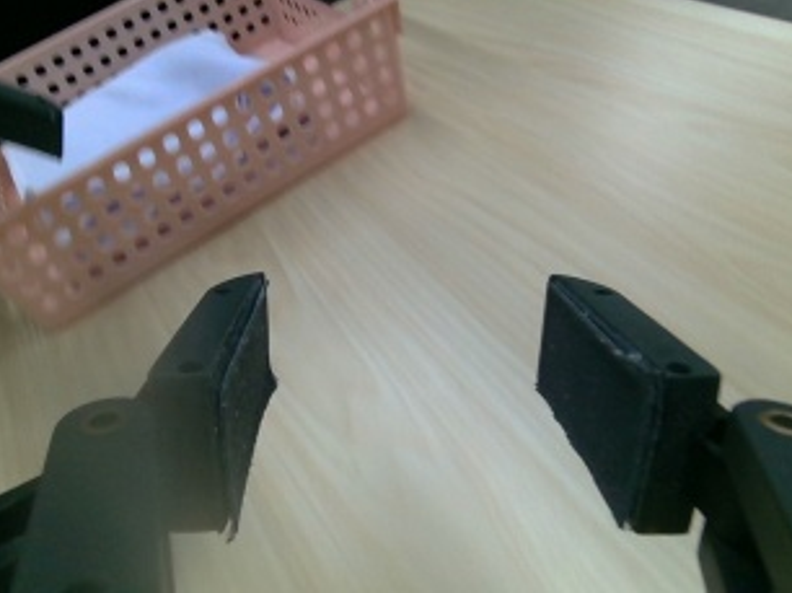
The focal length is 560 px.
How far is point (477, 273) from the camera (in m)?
0.281
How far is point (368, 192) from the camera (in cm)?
34.2
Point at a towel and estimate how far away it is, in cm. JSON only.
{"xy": [143, 89], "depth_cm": 42.2}
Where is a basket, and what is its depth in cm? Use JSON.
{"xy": [236, 154], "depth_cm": 33.3}
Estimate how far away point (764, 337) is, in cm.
22.3
